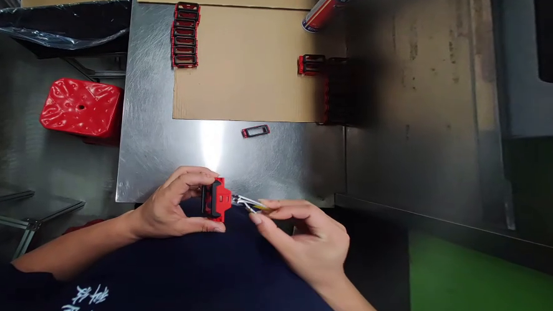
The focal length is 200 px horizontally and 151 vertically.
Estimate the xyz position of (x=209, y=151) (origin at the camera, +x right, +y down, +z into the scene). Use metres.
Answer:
(-0.156, -0.009, 0.477)

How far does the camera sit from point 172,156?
0.439m

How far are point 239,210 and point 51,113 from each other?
3.106 ft

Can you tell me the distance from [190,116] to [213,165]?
17.6cm

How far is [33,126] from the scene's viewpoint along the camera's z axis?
0.772 metres

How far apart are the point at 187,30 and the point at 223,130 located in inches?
13.67

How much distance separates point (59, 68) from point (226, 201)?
1524 mm

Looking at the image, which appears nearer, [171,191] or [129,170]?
[171,191]

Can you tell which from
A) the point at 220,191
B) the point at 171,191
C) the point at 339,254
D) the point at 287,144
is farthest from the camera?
the point at 287,144

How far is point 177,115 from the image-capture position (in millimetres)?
440

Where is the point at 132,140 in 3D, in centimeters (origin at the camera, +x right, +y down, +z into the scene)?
(-33.7, -4.5, 40.0)

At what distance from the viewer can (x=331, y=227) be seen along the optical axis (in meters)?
0.249

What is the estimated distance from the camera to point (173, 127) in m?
0.435

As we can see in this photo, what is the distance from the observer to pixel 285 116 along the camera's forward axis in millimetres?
552

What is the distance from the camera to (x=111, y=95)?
0.616m

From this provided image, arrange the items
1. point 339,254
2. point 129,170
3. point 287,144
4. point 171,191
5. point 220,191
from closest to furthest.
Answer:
point 171,191 → point 220,191 → point 339,254 → point 129,170 → point 287,144

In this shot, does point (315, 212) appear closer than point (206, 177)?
No

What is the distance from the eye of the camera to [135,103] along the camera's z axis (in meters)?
0.399

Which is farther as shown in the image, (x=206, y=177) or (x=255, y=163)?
(x=255, y=163)

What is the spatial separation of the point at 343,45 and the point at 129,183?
28.62 inches

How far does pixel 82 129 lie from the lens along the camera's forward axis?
58.2 centimetres

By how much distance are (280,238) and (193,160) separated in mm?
309

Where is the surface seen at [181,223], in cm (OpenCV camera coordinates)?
(-10.2, 10.6, 21.3)
